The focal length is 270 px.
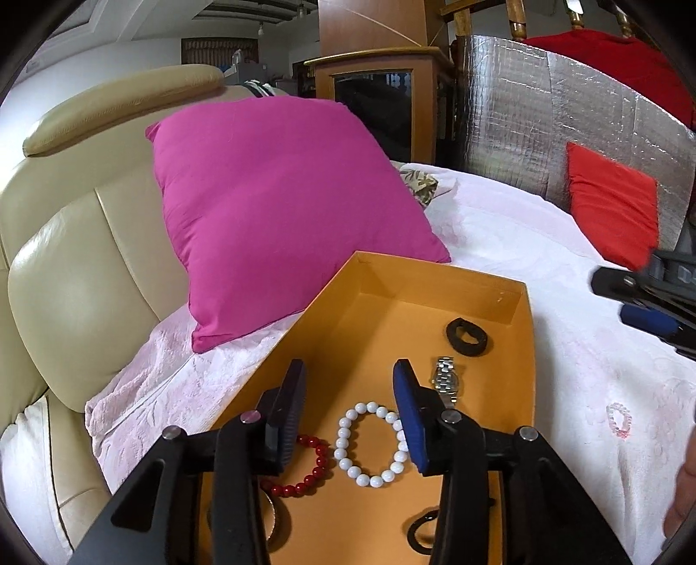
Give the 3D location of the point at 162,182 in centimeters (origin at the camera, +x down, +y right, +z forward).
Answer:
(-14.6, -23.2, 25.3)

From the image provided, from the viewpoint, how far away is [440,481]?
155mm

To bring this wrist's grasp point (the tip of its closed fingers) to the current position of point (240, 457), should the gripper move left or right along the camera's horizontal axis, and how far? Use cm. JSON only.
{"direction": "left", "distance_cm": 2.7}

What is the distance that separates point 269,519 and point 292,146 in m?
0.38

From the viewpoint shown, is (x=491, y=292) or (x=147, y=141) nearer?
(x=491, y=292)

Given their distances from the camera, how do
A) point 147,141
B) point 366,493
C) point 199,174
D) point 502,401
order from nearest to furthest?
1. point 366,493
2. point 502,401
3. point 199,174
4. point 147,141

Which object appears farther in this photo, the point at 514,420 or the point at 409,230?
the point at 409,230

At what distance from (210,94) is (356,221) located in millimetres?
531

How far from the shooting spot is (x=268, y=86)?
58.1 cm

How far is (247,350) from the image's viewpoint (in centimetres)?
27.9

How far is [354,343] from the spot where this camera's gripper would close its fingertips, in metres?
0.14

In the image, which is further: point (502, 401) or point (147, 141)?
point (147, 141)

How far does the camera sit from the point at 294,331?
8.73 inches

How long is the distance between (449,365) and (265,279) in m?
0.20

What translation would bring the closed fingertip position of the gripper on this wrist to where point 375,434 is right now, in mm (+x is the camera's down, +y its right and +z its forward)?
(73, 23, 62)

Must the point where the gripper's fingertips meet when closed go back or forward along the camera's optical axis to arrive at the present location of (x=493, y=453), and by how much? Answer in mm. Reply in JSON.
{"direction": "back", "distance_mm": 70}

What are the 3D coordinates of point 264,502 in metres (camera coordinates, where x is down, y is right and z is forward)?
(0.149, -0.060, 0.146)

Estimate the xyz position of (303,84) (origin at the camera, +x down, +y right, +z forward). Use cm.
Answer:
(-396.5, -81.0, 372.7)

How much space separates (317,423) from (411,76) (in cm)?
85.4

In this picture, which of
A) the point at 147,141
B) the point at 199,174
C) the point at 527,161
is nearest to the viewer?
the point at 199,174

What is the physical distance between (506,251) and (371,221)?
0.957ft

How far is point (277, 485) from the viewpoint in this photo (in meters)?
0.16

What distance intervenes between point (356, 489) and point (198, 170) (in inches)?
13.56

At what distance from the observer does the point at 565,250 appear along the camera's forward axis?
38.2 cm

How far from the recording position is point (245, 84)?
55.6 cm

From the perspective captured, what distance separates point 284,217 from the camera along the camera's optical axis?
26.8cm

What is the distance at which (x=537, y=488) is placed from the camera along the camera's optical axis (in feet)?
0.13
